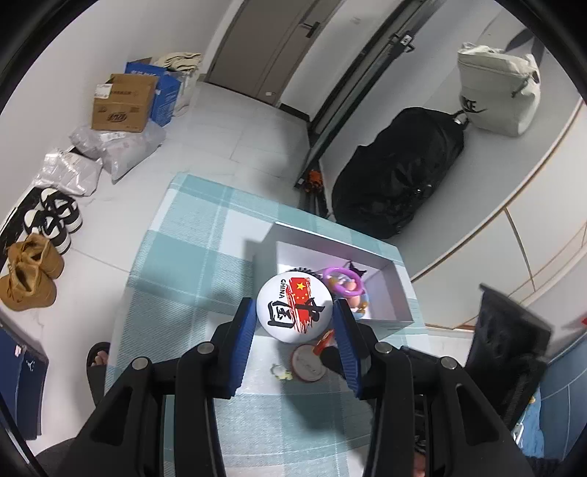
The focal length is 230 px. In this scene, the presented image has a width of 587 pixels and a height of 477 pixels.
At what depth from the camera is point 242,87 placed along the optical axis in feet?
6.052

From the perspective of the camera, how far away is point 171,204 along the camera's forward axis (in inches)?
9.45

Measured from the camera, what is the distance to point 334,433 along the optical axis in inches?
6.59

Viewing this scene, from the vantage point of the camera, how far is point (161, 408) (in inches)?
2.13

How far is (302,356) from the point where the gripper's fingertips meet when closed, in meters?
0.108

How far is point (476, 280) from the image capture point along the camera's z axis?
57.6 centimetres

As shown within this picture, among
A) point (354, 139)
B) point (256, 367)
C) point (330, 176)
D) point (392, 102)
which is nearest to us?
point (256, 367)

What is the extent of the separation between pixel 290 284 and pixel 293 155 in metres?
1.494

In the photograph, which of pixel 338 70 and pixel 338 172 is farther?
pixel 338 70

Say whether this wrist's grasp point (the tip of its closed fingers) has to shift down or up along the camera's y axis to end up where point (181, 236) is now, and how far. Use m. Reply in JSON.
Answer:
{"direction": "up", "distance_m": 0.050}

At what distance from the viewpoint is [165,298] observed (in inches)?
7.00

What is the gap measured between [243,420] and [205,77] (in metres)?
2.607

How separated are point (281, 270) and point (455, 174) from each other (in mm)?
529

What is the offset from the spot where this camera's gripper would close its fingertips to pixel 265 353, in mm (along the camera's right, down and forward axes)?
(-26, 62, 66)

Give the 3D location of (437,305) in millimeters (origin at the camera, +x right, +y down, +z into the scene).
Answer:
(538, 205, 697)

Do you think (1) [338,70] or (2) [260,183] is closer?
(2) [260,183]

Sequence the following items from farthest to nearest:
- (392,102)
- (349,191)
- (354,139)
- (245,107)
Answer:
(245,107), (354,139), (392,102), (349,191)

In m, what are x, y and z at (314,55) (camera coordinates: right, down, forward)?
(0.209, -1.897, 1.592)

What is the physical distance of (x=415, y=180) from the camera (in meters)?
0.463

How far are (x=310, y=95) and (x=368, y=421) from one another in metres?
2.513

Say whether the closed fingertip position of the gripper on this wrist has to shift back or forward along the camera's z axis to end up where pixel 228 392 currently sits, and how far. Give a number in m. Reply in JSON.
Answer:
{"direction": "back", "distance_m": 0.069}

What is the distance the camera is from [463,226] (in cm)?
42.0

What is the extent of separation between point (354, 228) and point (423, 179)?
23.9 cm

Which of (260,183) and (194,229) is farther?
(260,183)

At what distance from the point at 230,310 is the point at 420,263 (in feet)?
1.652

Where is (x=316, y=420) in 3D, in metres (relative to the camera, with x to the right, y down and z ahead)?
(0.022, 0.163, 0.171)

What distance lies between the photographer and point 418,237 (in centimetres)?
54.8
